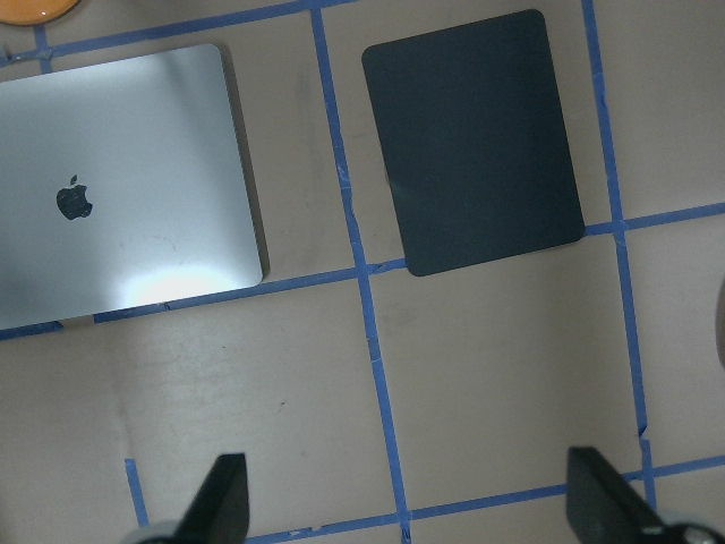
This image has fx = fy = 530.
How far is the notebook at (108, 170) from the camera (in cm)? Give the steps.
True size ≈ 21.5 cm
Opposite edges: (89, 66), (134, 306)
Apparent size = √((134 − 89)² + (306 − 66)²) = 244 px
Depth = focal length × true size / apparent size = 530 × 21.5 / 244 = 46.7 cm
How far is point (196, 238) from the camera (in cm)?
47.4
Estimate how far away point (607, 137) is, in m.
0.47
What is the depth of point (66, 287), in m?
0.48
